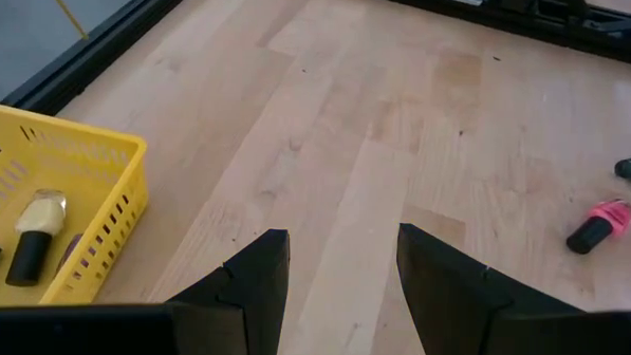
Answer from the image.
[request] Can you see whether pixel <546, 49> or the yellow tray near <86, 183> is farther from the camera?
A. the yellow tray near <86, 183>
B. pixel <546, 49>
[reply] B. pixel <546, 49>
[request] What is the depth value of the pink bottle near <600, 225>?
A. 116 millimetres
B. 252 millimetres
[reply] B. 252 millimetres
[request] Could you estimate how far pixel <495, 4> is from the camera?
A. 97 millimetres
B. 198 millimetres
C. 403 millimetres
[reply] C. 403 millimetres
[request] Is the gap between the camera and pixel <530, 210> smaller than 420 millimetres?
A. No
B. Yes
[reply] B. Yes
